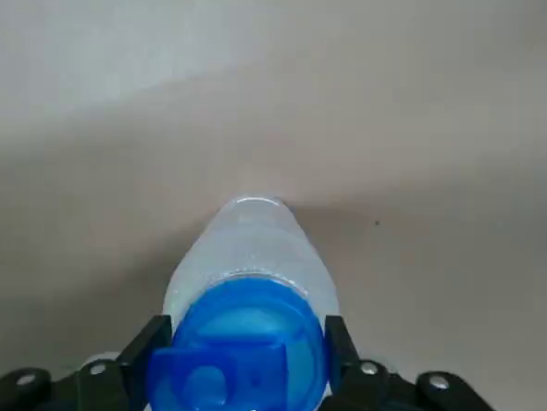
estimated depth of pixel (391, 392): 9.9 centimeters.
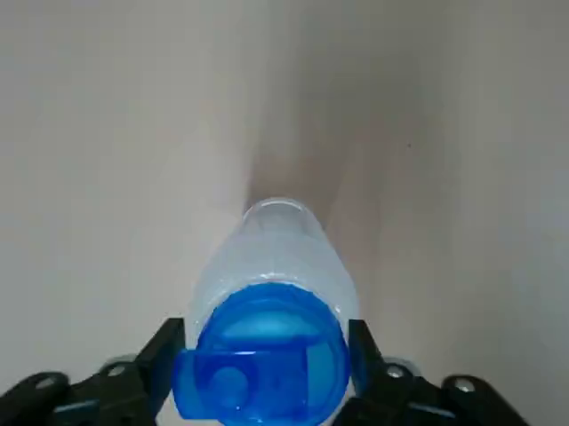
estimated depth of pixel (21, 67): 33.8 centimeters.
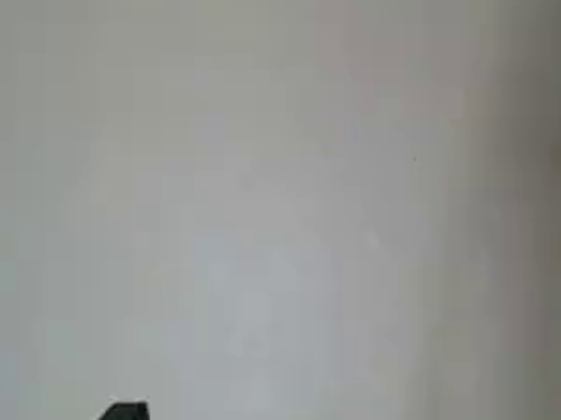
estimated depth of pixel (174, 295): 64.2 centimeters.
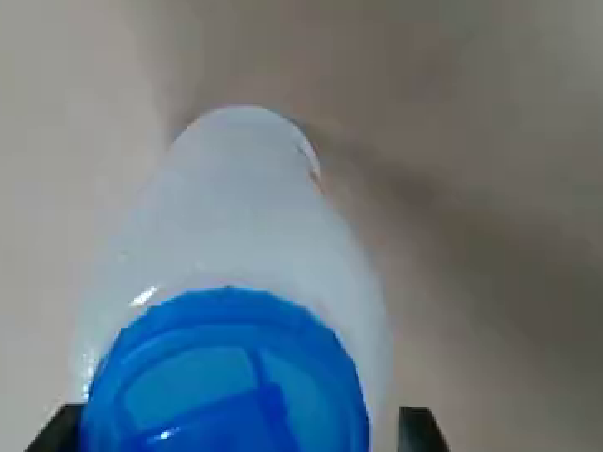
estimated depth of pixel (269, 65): 35.0 centimeters.
